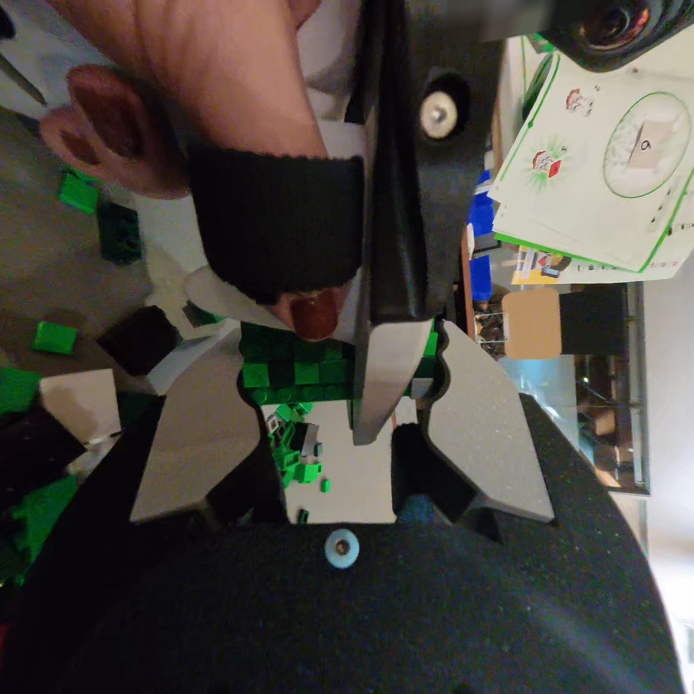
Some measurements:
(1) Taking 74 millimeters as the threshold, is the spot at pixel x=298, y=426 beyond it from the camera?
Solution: yes
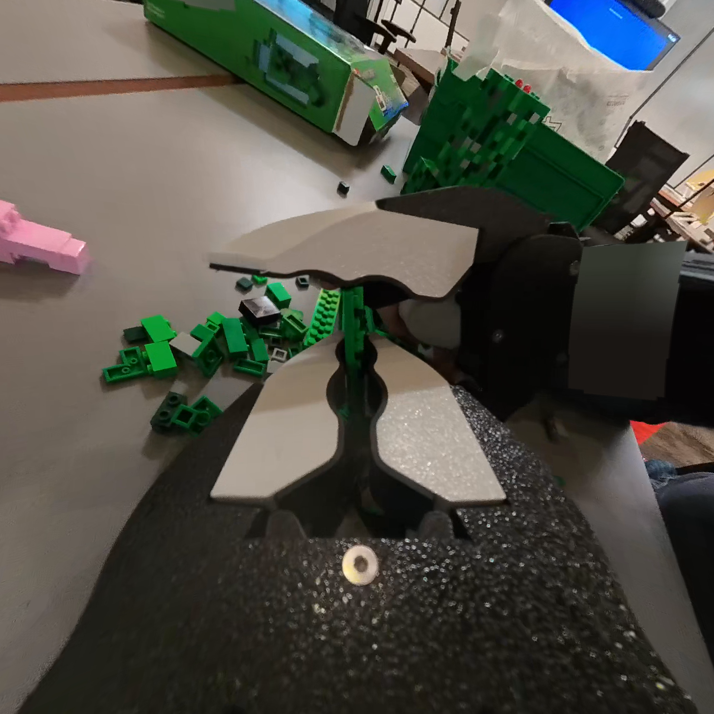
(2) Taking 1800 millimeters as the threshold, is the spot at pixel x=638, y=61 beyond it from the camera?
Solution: yes
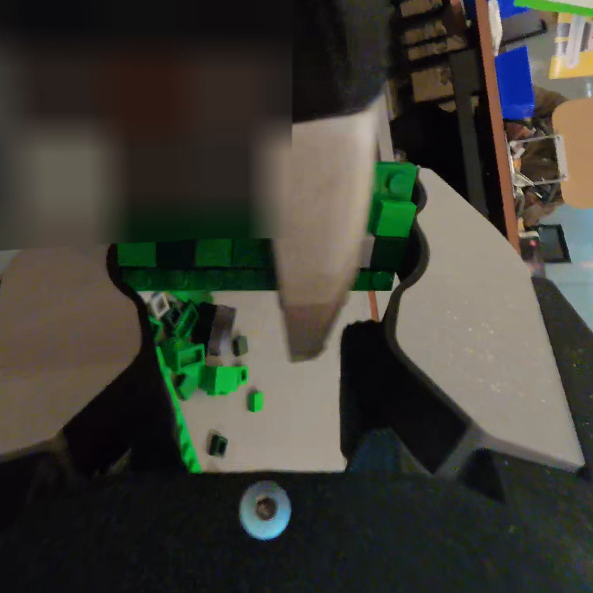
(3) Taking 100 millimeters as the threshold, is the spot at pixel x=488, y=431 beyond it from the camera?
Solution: no
